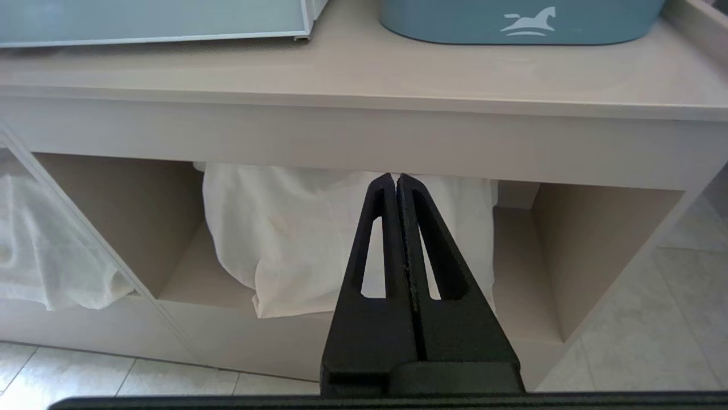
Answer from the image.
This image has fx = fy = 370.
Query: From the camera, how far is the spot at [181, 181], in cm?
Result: 84.6 cm
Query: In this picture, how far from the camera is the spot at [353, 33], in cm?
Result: 46.8 cm
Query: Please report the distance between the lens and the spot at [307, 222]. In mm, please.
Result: 669 mm
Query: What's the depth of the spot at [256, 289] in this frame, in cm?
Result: 76.0 cm
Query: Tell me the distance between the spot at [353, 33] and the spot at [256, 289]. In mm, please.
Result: 530 mm
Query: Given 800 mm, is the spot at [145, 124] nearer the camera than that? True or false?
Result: True
